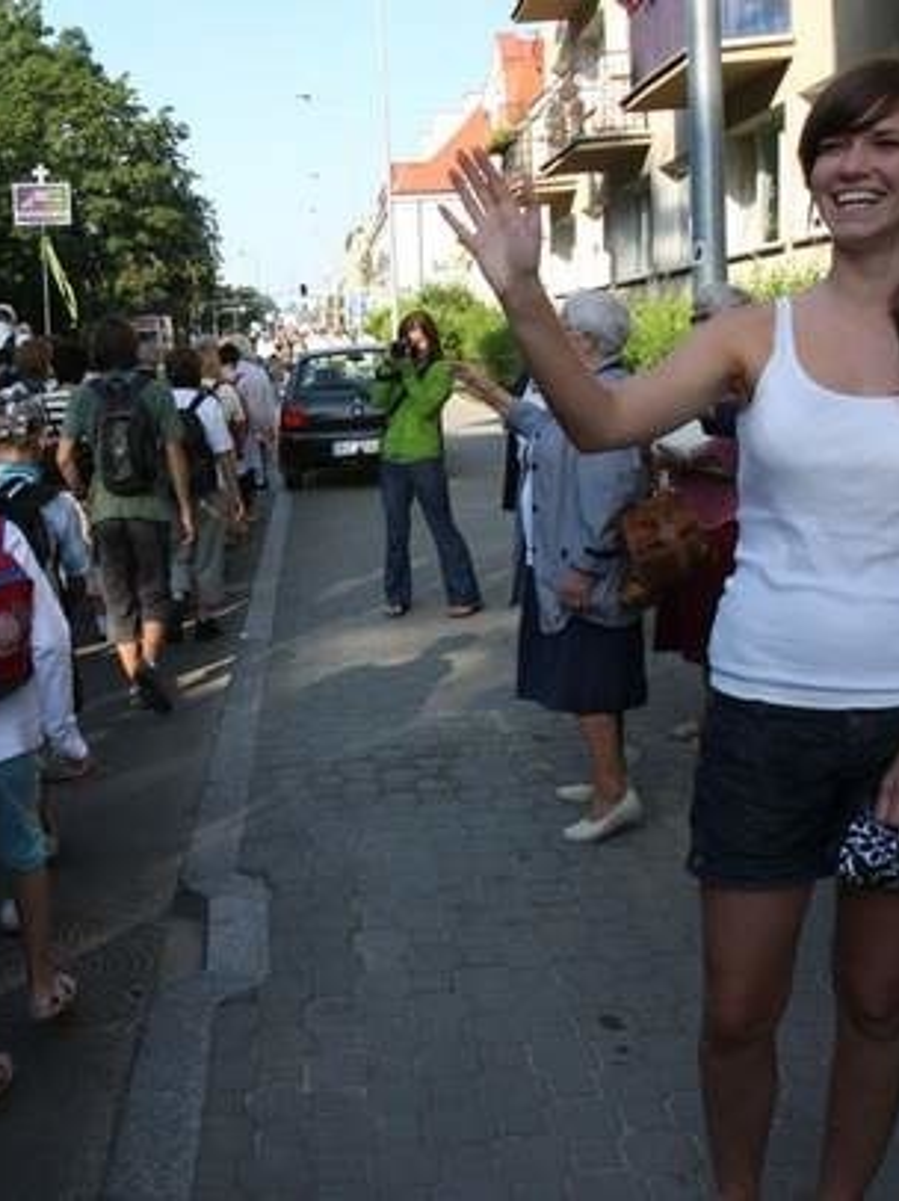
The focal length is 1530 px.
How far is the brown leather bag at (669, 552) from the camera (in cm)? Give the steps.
Edges: (656, 482), (656, 604)
Actual size ≈ 35.2 cm
Size in pixels = 604 − 482 = 122 px
Distance = focal length × actual size ÷ size in pixels = 1530 × 35.2 ÷ 122 = 441.4 cm
